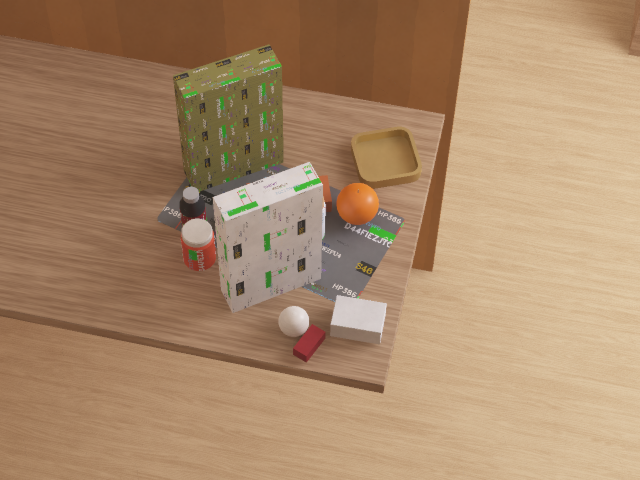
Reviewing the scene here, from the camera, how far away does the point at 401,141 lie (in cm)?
288.3

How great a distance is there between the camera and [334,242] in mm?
2747

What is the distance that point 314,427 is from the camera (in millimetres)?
3447

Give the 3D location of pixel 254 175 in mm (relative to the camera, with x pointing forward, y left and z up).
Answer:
(2835, 131, 129)

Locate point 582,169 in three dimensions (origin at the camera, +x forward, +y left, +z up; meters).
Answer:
(3.892, -0.720, 0.193)

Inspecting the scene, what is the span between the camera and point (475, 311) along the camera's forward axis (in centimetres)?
363.5

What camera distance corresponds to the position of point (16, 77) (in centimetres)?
297.2

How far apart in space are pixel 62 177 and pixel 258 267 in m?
0.51

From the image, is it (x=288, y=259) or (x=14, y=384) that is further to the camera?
(x=14, y=384)

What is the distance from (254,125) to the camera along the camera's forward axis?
271.6cm

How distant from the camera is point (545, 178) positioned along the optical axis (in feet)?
12.71

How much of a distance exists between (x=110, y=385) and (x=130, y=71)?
0.89 metres

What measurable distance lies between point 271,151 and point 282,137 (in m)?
0.04

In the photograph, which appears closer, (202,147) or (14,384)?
(202,147)

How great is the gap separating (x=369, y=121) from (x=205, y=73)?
44.9 cm

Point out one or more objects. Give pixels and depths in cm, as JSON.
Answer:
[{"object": "block", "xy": [309, 343], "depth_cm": 259.3}, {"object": "box", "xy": [230, 117], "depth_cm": 266.5}]

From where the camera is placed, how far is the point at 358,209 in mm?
2714

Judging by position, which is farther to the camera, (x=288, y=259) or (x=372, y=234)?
(x=372, y=234)
